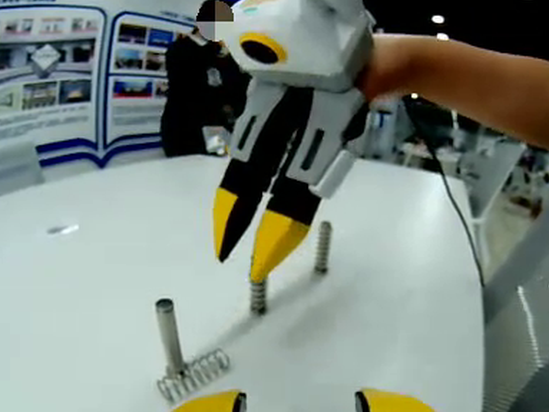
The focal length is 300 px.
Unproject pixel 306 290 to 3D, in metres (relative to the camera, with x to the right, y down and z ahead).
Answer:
(0.032, 0.085, 0.298)

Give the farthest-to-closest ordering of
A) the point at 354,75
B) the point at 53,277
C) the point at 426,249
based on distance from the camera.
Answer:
the point at 426,249 > the point at 53,277 > the point at 354,75

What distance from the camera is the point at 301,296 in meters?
0.286

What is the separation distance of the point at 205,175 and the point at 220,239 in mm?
714

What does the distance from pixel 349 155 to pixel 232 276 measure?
7.94 inches

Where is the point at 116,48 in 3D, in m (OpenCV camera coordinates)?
(-1.183, -1.225, 1.847)

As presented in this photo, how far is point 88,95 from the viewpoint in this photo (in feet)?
5.859

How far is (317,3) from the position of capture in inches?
5.02

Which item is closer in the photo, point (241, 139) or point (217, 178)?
point (241, 139)

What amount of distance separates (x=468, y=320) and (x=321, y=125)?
0.797 ft

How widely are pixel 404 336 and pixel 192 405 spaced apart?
0.208m

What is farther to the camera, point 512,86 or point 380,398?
point 512,86

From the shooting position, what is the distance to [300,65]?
5.97 inches

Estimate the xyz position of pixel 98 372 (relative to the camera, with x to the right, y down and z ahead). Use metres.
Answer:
(-0.129, 0.112, 0.166)

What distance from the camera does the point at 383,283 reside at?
1.047ft

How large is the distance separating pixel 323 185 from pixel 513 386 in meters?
0.266

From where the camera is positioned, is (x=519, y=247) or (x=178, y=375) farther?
(x=519, y=247)

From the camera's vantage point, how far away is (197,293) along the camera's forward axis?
280 millimetres

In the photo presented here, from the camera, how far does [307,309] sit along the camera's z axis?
0.871 feet

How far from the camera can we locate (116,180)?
80.9 centimetres

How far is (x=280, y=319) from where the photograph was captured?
0.249m

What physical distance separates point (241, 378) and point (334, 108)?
182 millimetres

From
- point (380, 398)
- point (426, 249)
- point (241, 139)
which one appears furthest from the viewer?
point (426, 249)
